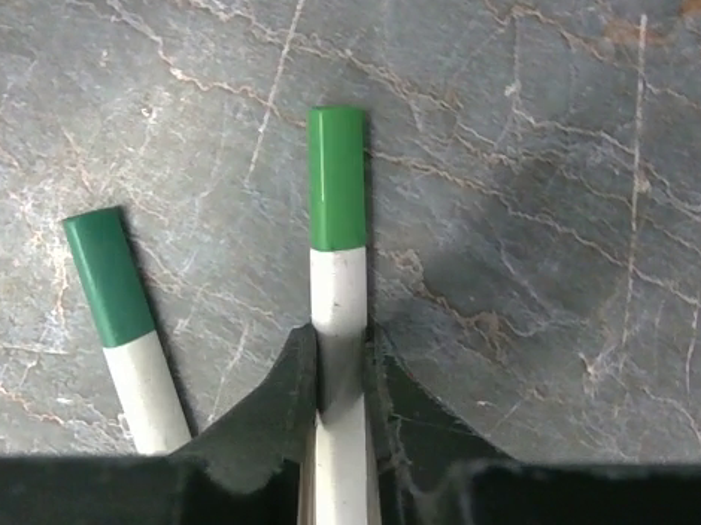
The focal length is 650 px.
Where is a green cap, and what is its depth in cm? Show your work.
Location: (91, 228)
Opposite edges: (90, 213), (128, 341)
Size in pixels = √((128 - 90)² + (341 - 213)²) = 134 px
True size ≈ 3.0 cm
Depth = focal length · true size / size in pixels = 650 · 3.0 / 134 = 14.6 cm
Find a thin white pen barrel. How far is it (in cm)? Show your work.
Location: (136, 358)
Opposite edges: (123, 404), (174, 387)
Size in pixels = √((174 - 123)² + (404 - 387)²) = 54 px
True size ≈ 1.2 cm
Depth = focal length · true size / size in pixels = 650 · 1.2 / 54 = 14.4 cm
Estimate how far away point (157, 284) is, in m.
0.152
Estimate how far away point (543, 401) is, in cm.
15.4
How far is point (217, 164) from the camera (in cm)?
14.6
